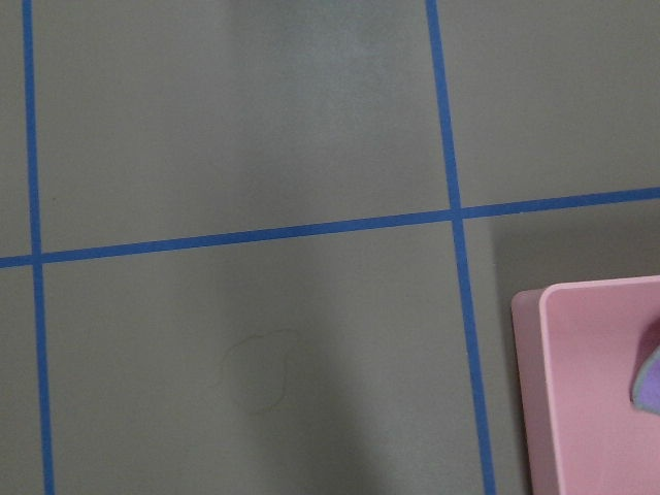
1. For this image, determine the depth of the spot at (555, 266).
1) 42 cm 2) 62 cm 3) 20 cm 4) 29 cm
1
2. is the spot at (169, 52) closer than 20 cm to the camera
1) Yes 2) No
2
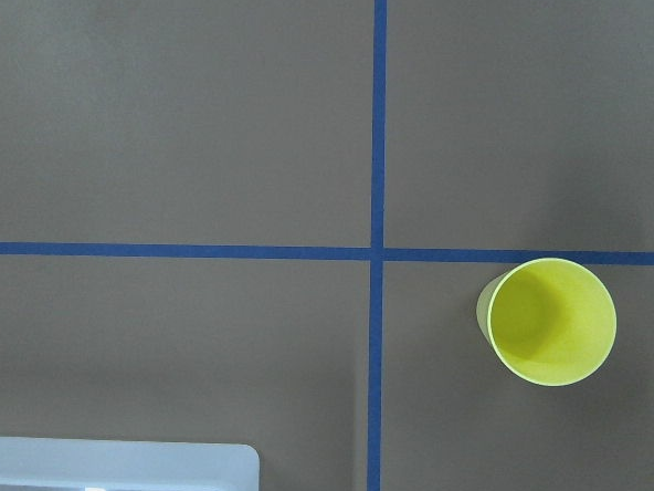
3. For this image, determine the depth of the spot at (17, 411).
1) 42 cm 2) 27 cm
1
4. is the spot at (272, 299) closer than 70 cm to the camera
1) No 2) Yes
2
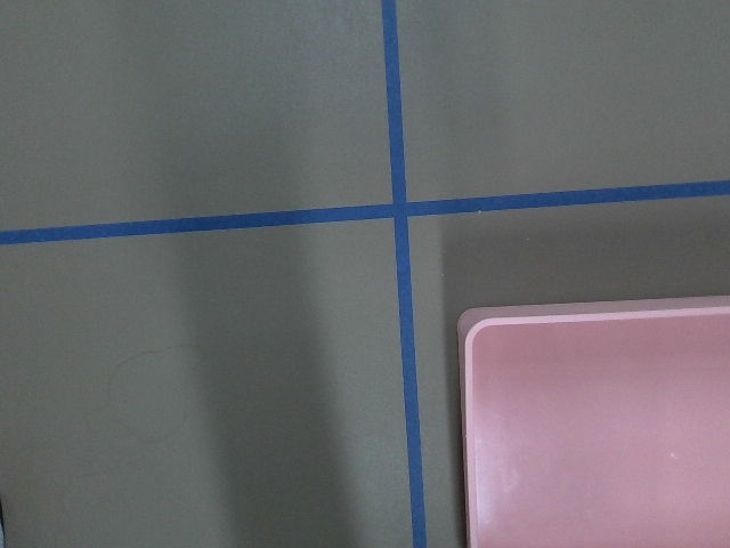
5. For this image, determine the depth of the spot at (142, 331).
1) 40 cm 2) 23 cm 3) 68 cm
1
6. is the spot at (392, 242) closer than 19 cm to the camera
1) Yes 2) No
2
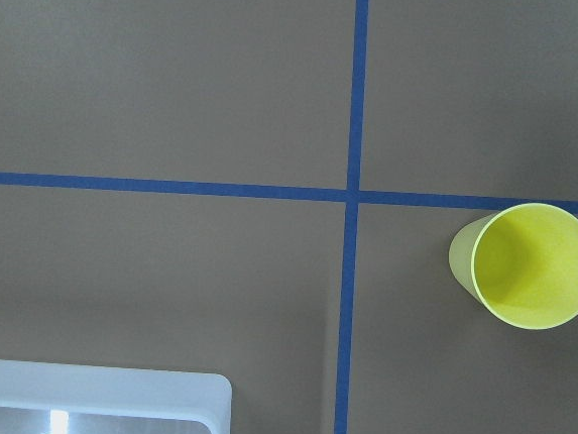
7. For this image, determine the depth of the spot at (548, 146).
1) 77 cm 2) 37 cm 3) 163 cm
2
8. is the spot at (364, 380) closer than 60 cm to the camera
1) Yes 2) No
1
